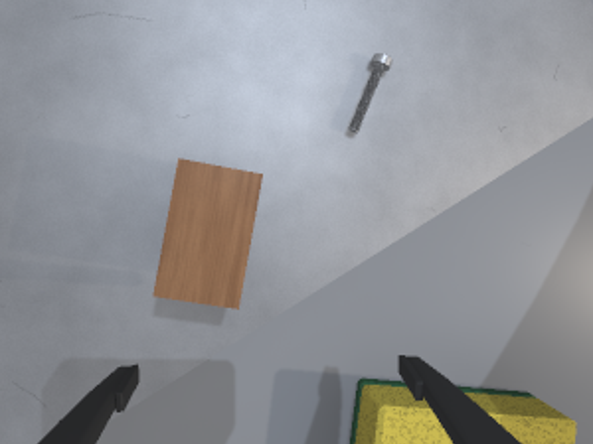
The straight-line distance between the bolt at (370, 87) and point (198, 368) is 151 millimetres.
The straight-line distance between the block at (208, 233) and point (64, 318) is 88 millimetres.
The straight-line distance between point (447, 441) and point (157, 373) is 127 millimetres.
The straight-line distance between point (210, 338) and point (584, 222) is 196 millimetres.
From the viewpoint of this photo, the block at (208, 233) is 147 millimetres away.
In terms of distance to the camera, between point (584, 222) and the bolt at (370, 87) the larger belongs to point (584, 222).
